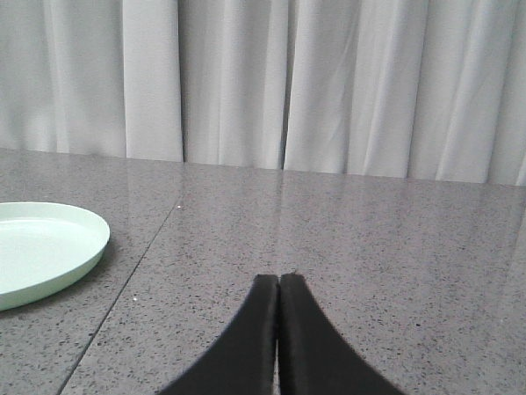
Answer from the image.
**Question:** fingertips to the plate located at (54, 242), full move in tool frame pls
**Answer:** 0.212 m left, then 0.118 m down, then 0.271 m forward

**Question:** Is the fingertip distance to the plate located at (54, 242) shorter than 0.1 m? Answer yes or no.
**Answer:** No

